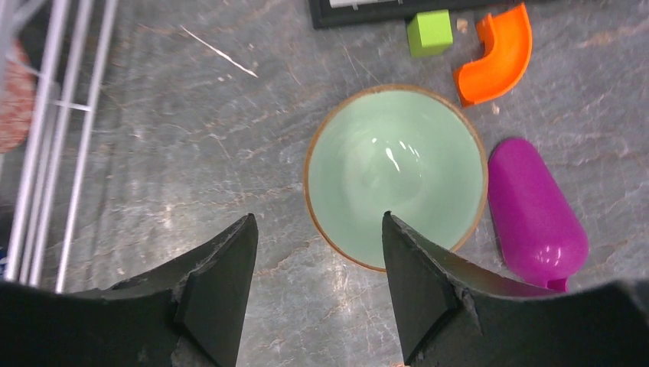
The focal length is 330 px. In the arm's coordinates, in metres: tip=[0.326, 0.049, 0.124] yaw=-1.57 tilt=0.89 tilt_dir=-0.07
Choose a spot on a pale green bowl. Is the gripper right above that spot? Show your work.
Pale green bowl: pixel (393, 176)
Going straight down, the gripper lands at: (312, 211)
Offset right in the picture: about 0.061 m
Offset up in the picture: about 0.023 m
Picture right, in the arm's axes = (cos(yaw), sin(yaw)) = (cos(-1.57), sin(-1.57)) = (0.001, -1.000)
Picture up, in the arm's axes = (-sin(yaw), cos(yaw)) = (1.000, 0.001)
Move = offset right * picture right + offset up * picture up = 0.061 * (0.001, -1.000) + 0.023 * (1.000, 0.001) = (0.023, -0.061) m
Target = tip + move = (0.326, 0.049) + (0.023, -0.061) = (0.349, -0.012) m
Length of the move = sqrt(0.023^2 + (-0.061)^2) = 0.065 m
Lined up (within 0.02 m)? 0.065 >= 0.02, so no
